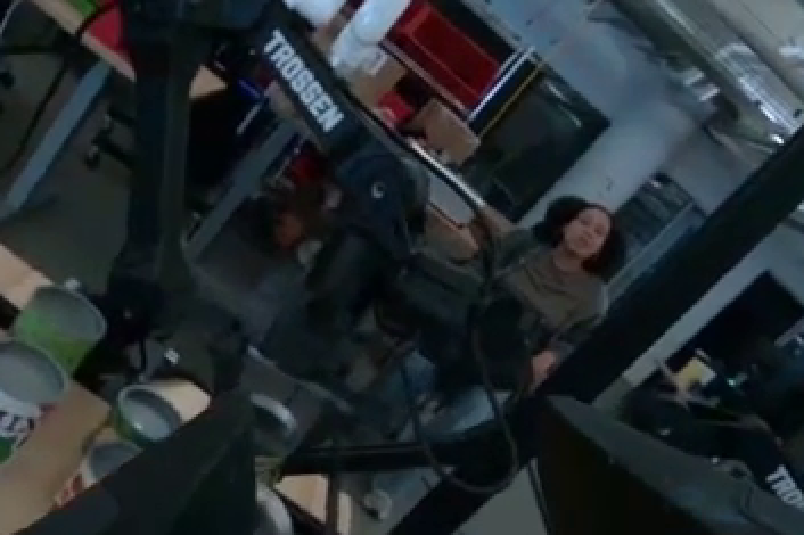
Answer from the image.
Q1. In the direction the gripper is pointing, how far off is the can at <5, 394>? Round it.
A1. The can at <5, 394> is 33 cm ahead.

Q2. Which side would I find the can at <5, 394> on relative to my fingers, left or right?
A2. Pretty sure it's left.

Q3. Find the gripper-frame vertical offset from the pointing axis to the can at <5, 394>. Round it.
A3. It's 16 cm down in the gripper's frame.

